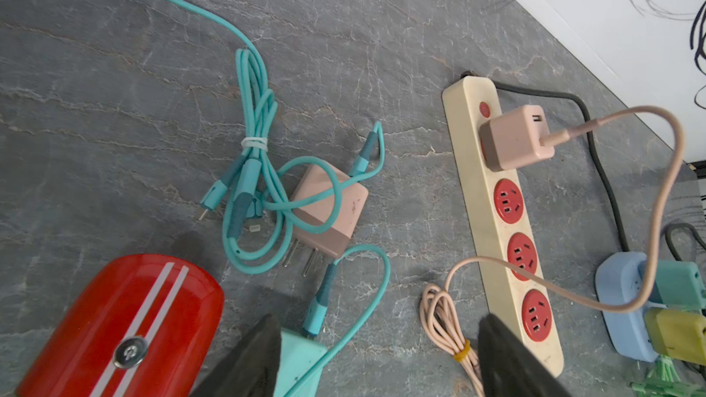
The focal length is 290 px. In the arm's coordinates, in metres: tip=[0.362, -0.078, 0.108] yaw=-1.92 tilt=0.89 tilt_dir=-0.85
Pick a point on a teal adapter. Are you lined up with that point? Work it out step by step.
Teal adapter: pixel (299, 360)
Going straight down, the gripper lands at: (296, 289)
Error right in the image: about -0.003 m
Error up in the image: about -0.030 m
Image right, in the arm's axes = (cos(yaw), sin(yaw)) = (cos(-1.92), sin(-1.92)) = (-0.342, -0.940)
Image up, in the arm's axes = (-sin(yaw), cos(yaw)) = (0.940, -0.342)
Move = error right * image right + error up * image up = -0.003 * (-0.342, -0.940) + (-0.030) * (0.940, -0.342) = (-0.027, 0.013) m
Target = tip + move = (0.362, -0.078) + (-0.027, 0.013) = (0.335, -0.065) m
Distance to move = sqrt((-0.027)^2 + 0.013^2) = 0.030 m
Lined up (within 0.02 m)? 0.030 >= 0.02, so no
